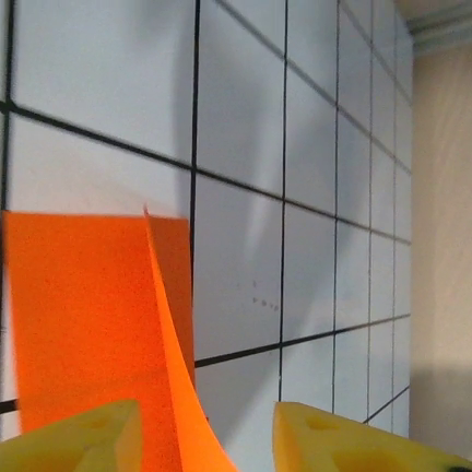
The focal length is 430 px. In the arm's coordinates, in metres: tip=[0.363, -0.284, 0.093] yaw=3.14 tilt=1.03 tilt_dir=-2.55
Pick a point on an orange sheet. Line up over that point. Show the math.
Orange sheet: at (99, 284)
Spot straight below the gripper: (3, 373)
Error right in the image ≈ 0.039 m
Error up in the image ≈ 0.030 m
Image right, in the arm's axes = (cos(yaw), sin(yaw)) = (cos(3.14), sin(3.14)) = (-1.000, 0.002)
Image up, in the arm's axes = (-sin(yaw), cos(yaw)) = (-0.002, -1.000)
Move = error right · image right + error up · image up = 0.039 · (-1.000, 0.002) + 0.030 · (-0.002, -1.000) = (-0.039, -0.030) m
Target = tip + move = (0.363, -0.284) + (-0.039, -0.030) = (0.324, -0.314) m
Length of the move = √((-0.039)² + (-0.030)²) = 0.049 m
Already lined up (within 0.02 m)? 0.049 ≥ 0.02, so no
